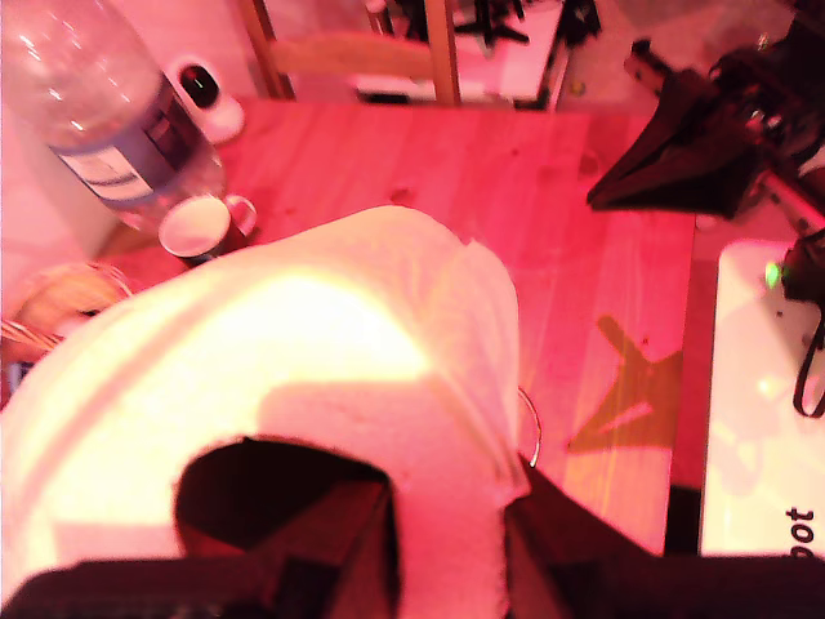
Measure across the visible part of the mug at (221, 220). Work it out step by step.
Actual span ≈ 11.8 cm
Endpoints: (161, 244), (254, 207)
Apparent span = √((254 - 161)² + (244 - 207)²) = 100 px
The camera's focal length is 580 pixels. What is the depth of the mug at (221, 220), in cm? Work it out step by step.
Depth = focal length × actual span / apparent span = 580 × 11.8 / 100 = 68.4 cm
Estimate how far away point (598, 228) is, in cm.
65.5
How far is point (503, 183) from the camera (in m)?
0.714
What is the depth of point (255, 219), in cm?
76.3
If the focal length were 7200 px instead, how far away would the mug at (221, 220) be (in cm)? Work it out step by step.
Depth = focal length × actual span / apparent span = 7200 × 11.8 / 100 = 849.6 cm
